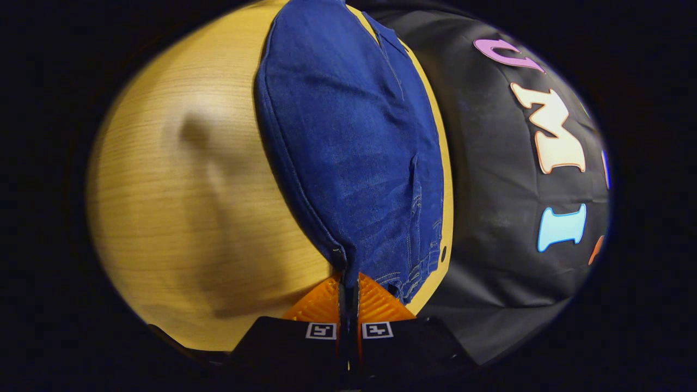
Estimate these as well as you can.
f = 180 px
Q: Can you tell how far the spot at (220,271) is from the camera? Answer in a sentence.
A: Seen from the camera, the spot at (220,271) lies at a depth of 6.3 cm.
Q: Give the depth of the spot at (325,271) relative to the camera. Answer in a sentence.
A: The spot at (325,271) appears at a camera distance of 11.6 cm.
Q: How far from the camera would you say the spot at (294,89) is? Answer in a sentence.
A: The spot at (294,89) has a depth from the camera of 8.7 cm.
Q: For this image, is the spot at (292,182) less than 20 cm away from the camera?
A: Yes.
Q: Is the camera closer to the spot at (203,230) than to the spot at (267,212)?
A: Yes.
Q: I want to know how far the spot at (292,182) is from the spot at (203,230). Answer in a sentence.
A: Measured in 3D, the distance from the spot at (292,182) to the spot at (203,230) is 5.6 cm.
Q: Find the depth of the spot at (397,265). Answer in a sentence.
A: From where the picture was taken, the spot at (397,265) is about 17.9 cm away.
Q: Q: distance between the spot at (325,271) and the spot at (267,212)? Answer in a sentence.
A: The distance from the spot at (325,271) to the spot at (267,212) is 6.5 cm.
